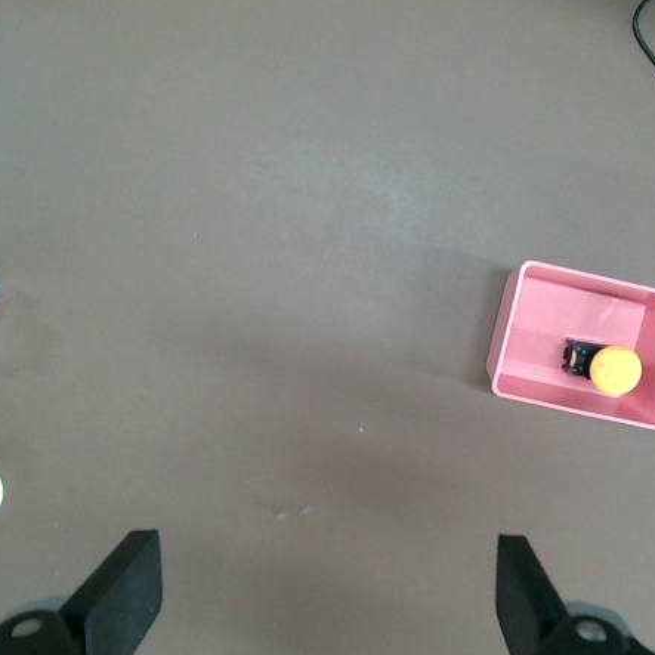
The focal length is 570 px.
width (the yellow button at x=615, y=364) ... 1.6 in
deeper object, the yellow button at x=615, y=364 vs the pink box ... The pink box
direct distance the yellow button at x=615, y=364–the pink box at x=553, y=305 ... 3.7 in
